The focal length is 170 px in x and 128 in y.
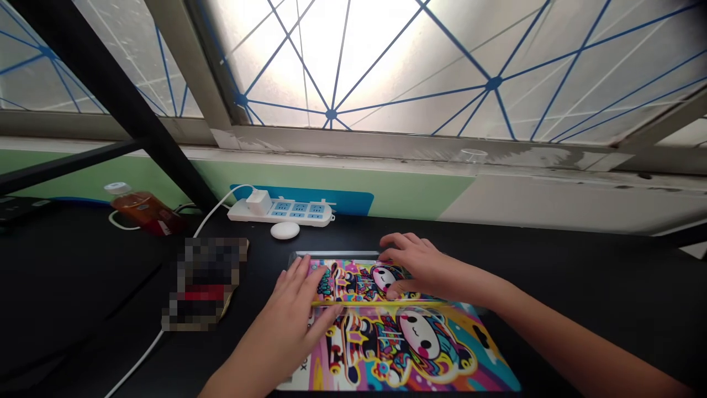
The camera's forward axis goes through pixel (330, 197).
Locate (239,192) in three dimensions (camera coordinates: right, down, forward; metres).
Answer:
(-0.236, -0.016, 0.451)

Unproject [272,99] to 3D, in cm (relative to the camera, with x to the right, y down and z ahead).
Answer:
(-10.7, -24.0, 32.2)

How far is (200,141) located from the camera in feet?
1.43

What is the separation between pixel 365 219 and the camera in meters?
0.46

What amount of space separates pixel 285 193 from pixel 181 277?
0.882 ft

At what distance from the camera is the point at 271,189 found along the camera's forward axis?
43.0 centimetres

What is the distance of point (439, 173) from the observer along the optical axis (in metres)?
0.35

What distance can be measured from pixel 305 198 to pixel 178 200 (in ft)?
1.16

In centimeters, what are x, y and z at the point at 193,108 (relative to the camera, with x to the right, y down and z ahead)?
(-29.9, -25.7, 38.0)

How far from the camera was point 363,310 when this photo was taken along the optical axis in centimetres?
26.6

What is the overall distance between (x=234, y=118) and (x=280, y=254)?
0.38 meters

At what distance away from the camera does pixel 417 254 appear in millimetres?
245

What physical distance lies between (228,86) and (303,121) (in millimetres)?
146

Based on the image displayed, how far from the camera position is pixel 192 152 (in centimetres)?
39.3

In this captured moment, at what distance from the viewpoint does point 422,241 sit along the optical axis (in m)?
0.28

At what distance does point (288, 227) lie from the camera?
376 mm

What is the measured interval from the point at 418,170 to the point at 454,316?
1.062 feet
